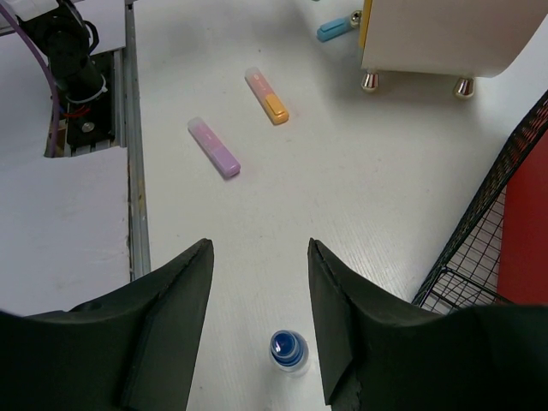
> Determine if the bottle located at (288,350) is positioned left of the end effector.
Nope
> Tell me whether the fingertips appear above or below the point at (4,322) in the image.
Above
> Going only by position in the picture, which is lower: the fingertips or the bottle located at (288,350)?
The bottle located at (288,350)
